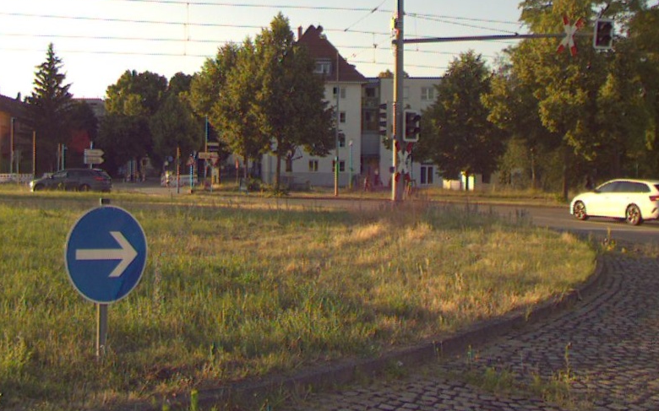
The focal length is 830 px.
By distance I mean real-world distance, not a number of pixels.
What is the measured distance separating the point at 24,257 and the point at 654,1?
175 ft

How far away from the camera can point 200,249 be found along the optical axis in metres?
11.0

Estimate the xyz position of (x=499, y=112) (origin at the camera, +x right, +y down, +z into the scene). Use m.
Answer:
(9.56, -5.21, 49.60)

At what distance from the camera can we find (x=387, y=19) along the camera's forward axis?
26.6 meters

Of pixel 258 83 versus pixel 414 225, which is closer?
pixel 414 225

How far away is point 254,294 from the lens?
292 inches

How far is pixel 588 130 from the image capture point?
155 feet

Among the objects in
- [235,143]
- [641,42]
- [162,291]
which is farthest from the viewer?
[235,143]

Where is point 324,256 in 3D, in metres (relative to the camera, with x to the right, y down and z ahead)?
(-0.10, 0.61, 10.73)

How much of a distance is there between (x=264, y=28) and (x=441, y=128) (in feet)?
47.2

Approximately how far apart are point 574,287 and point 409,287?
2.15m

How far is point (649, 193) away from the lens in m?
27.8

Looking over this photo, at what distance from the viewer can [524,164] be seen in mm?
72557

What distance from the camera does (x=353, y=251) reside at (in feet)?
38.2

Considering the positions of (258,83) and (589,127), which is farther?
(258,83)

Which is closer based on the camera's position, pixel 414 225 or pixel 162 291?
pixel 162 291

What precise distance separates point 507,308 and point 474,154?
183 feet

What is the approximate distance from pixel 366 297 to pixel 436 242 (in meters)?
5.74

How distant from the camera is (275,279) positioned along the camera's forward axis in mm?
8406

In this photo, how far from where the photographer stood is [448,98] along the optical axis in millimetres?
60532

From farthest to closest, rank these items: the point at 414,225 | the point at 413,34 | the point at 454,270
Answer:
the point at 413,34, the point at 414,225, the point at 454,270

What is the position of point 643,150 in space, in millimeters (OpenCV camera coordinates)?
(21957, -3864, 63330)

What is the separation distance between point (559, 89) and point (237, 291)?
137 ft
